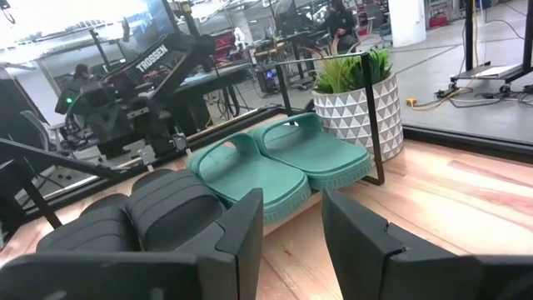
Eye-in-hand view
**Question:** Give me the fingertip distance to the teal slide at (296, 145). (Unit: inches)
**Answer:** 11.3 inches

